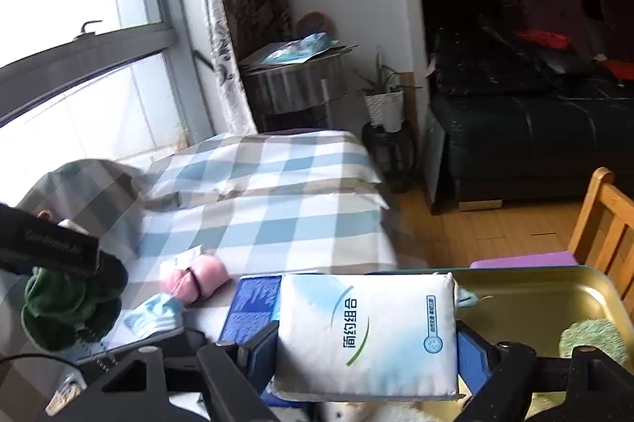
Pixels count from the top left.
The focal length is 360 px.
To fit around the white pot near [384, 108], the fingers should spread 4.5 inches.
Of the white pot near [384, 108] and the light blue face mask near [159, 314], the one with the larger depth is the white pot.
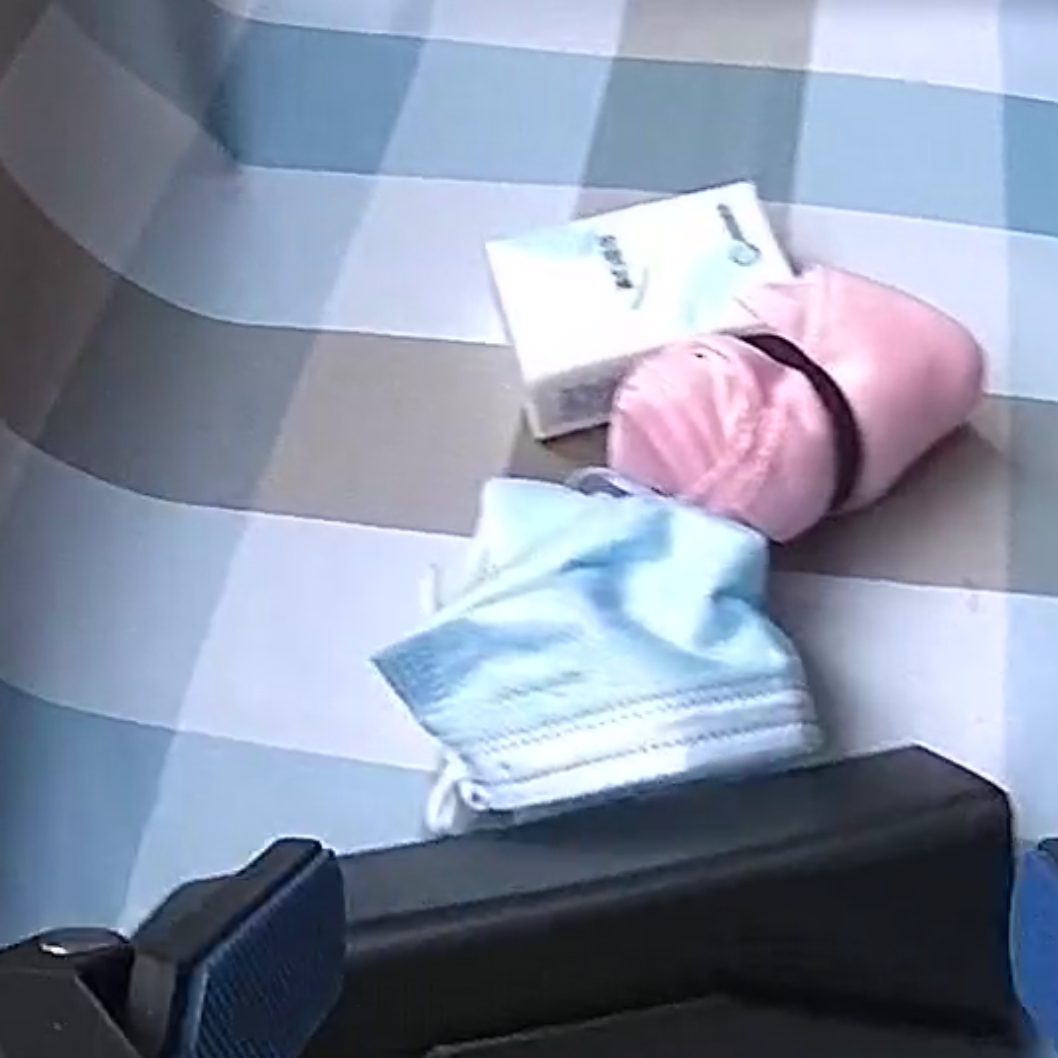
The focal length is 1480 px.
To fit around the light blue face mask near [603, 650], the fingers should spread 3.0 inches.
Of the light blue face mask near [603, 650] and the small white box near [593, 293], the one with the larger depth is the small white box.
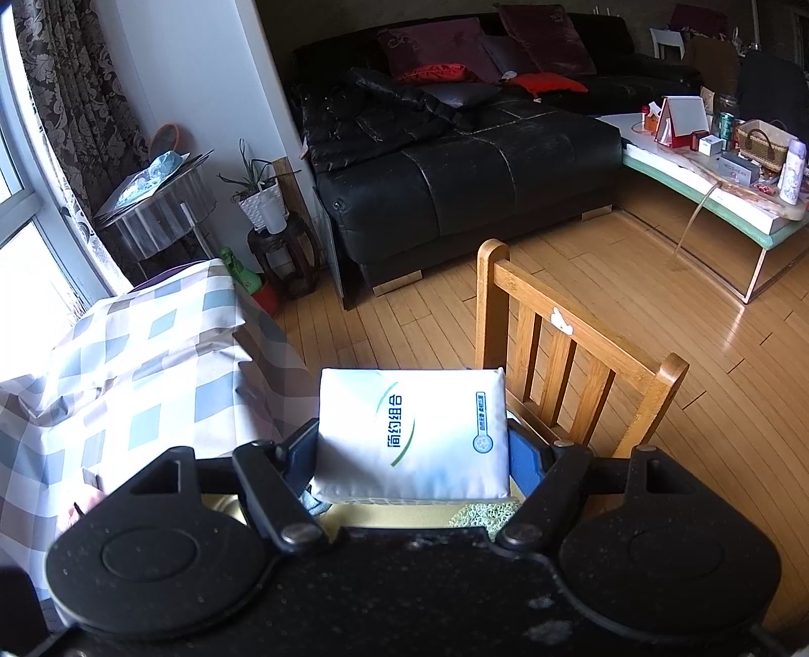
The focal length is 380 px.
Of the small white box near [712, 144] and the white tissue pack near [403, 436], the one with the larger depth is the small white box.
